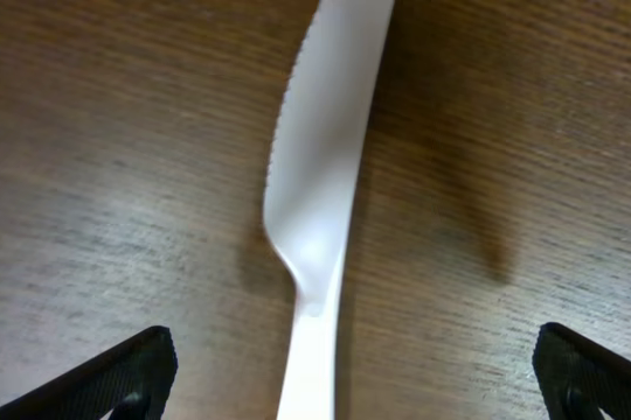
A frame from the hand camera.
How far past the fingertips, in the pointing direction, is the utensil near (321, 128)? That'd be 0.8 inches.
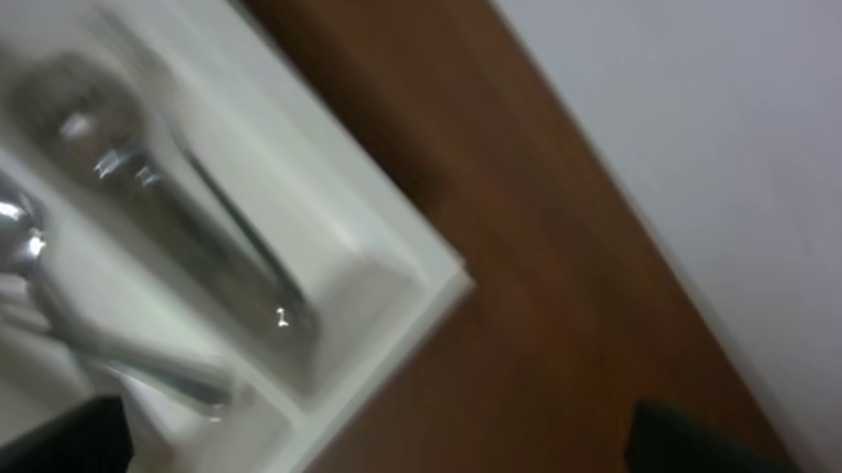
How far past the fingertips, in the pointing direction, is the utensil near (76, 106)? That'd be 7.5 inches.
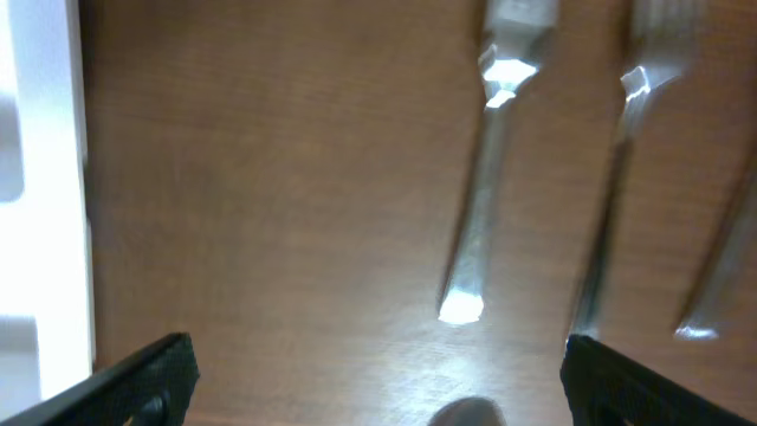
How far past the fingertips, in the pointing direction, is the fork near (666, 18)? That'd be 5.2 inches.
